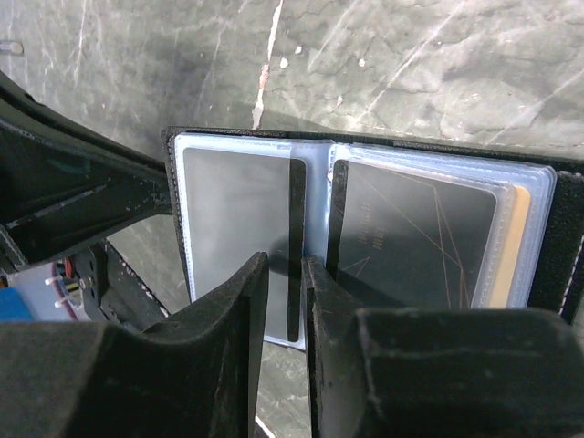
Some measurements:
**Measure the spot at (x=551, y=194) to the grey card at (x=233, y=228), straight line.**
I get 11.4 cm.

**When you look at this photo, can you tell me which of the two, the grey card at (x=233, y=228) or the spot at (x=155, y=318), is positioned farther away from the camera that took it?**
That's the spot at (x=155, y=318).

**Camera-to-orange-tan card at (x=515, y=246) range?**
Its depth is about 9.8 cm.

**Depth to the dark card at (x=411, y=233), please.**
Somewhere near 11.4 cm.

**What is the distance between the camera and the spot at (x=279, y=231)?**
Approximately 14.6 cm.

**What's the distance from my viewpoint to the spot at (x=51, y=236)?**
The camera is 16.2 cm from the spot at (x=51, y=236).

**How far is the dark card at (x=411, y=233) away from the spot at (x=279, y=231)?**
Approximately 5.4 cm.

